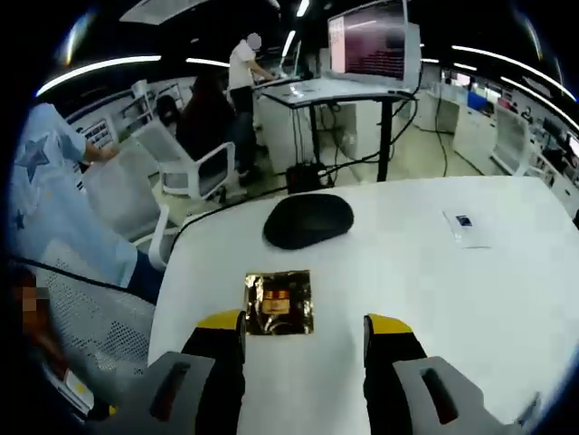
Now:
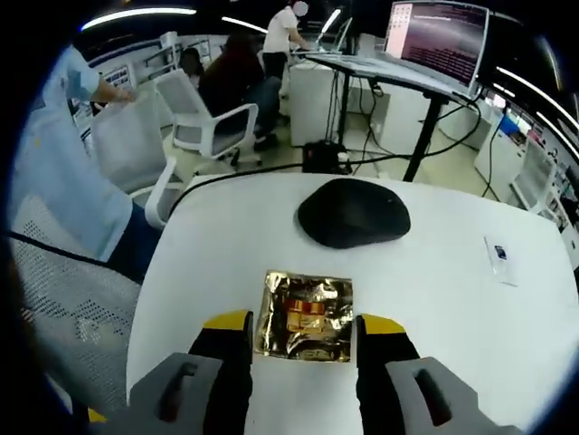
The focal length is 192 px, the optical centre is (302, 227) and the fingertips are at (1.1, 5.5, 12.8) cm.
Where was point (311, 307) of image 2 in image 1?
[279, 294]
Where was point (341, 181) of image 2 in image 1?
[292, 198]
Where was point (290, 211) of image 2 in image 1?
[259, 229]
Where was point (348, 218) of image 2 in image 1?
[301, 225]
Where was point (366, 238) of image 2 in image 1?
[318, 237]
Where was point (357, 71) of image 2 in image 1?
[296, 102]
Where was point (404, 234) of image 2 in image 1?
[350, 227]
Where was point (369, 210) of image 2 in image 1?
[318, 215]
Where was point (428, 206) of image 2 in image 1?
[376, 199]
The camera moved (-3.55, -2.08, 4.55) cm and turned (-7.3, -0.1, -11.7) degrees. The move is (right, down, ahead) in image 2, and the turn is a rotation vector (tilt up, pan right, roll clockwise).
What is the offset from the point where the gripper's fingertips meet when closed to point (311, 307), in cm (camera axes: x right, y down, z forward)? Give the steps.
Same point in image 1: (279, 294)
Lens distortion: small
With the camera's turn undone = (279, 294) rotated by (7.3, 0.1, 11.7) degrees = (270, 262)
Parallax in y = 262 - 307 = -45 px
Pixels from centre = 262 - 227 = 35 px
Depth = (focal length * move down - pixels from centre * move ahead) / parallax = (192 * (-2.08) - 35 * 4.55) / (-45) = (-399.36 - 159.25) / (-45) = -558.61 / (-45) = 12.4 cm
Right of the camera ~ 0.6 cm
Down from the camera ~ 5.5 cm
From the fingertips = (right, down, depth) - fingertips = (0.6, 5.5, 12.4) - (1.1, 5.5, 12.8) = (-0.5, 0.0, -0.4) cm
Is that point where the fingertips would close? yes
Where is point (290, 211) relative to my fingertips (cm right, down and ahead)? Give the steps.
Same point in image 1: (259, 229)
Lens distortion: small
With the camera's turn undone = (259, 229) rotated by (7.3, 0.1, 11.7) degrees = (262, 196)
Parallax in x = 262 - 290 = -28 px
Pixels from centre = 262 - 302 = -40 px
Depth = (focal length * move right - pixels from centre * move ahead) / parallax = (192 * (-3.55) - (-40) * 4.55) / (-28) = (-681.6 - (-182)) / (-28) = -499.6 / (-28) = 17.8 cm
Right of the camera = (x - centre x) * depth / focal length = (290 - 302) * 17.8 / 192 = -1.1 cm
Down from the camera = (y - centre y) * depth / focal length = (211 - 227) * 17.8 / 192 = -1.5 cm
From the fingertips = (right, down, depth) - fingertips = (-1.1, -1.5, 17.8) - (1.1, 5.5, 12.8) = (-2.2, -7.0, 5.0) cm
Is that point where the fingertips would close? no
